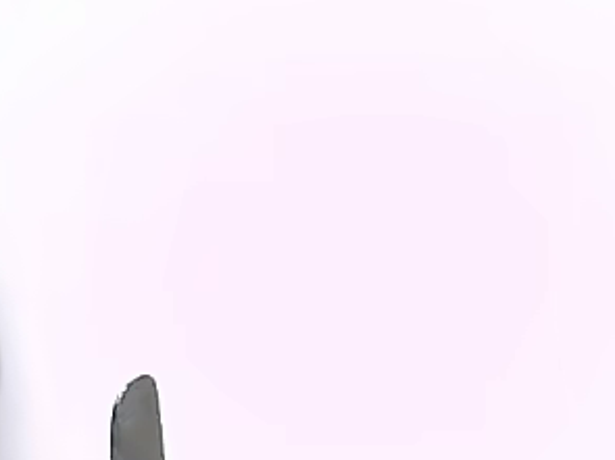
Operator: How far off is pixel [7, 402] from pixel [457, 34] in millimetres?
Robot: approximately 140 millimetres
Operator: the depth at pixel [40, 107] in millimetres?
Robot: approximately 353 millimetres
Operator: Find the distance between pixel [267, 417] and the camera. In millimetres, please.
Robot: approximately 327 millimetres
